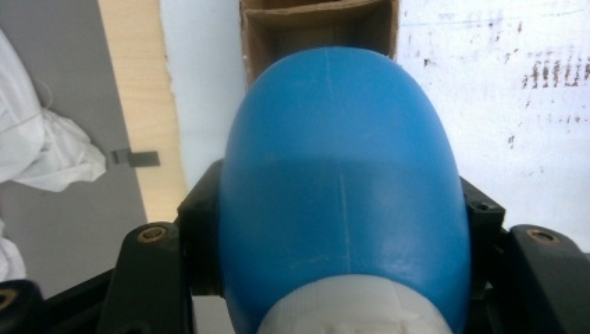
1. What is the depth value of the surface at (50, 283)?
130.8 centimeters
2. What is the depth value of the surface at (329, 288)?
5.8 centimeters
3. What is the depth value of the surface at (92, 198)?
115.7 centimeters
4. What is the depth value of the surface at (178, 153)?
41.2 centimeters
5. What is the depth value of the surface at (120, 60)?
37.9 centimeters
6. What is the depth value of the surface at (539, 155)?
37.0 centimeters
